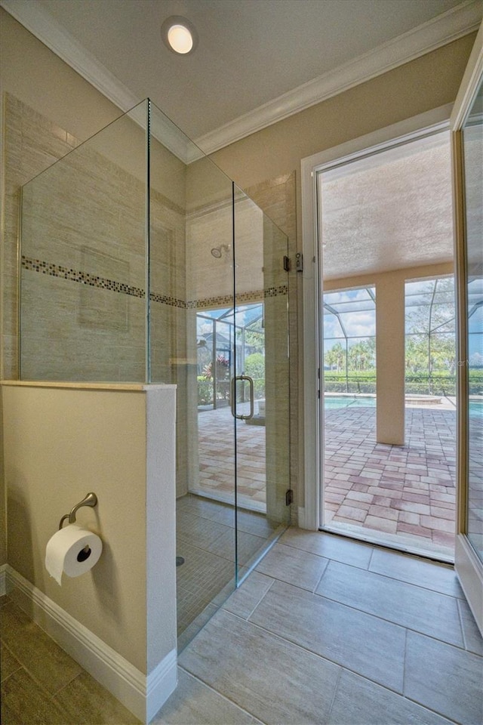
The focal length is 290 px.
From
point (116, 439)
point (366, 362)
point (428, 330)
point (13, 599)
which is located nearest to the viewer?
point (116, 439)

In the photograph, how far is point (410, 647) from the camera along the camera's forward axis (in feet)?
3.70

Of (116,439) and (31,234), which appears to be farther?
(31,234)

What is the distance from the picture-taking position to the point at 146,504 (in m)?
0.88

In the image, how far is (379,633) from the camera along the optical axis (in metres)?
1.19

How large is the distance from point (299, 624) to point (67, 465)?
1158mm

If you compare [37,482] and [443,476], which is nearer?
[37,482]

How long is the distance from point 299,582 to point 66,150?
267 cm

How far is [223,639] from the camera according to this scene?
3.80ft

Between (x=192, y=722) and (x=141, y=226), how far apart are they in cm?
219

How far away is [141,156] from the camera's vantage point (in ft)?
5.19

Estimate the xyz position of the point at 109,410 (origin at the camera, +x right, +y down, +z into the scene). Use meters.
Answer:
(-0.44, 0.16, 0.97)

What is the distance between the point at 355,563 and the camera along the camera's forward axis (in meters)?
1.62

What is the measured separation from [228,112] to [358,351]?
8.06 m

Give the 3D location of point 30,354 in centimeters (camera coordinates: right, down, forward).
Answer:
(-107, -4, 148)

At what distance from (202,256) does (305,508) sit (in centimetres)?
195

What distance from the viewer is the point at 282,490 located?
2004 mm

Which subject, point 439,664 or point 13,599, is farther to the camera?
point 13,599

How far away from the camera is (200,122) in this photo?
2186mm

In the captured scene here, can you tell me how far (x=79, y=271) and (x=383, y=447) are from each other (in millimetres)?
4323

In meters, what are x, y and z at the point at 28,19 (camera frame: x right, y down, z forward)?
(-1.07, -1.72, 1.46)

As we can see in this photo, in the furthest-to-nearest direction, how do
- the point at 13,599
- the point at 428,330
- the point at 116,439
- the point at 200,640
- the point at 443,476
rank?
the point at 428,330 > the point at 443,476 > the point at 13,599 > the point at 200,640 > the point at 116,439

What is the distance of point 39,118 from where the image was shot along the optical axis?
1.54 meters
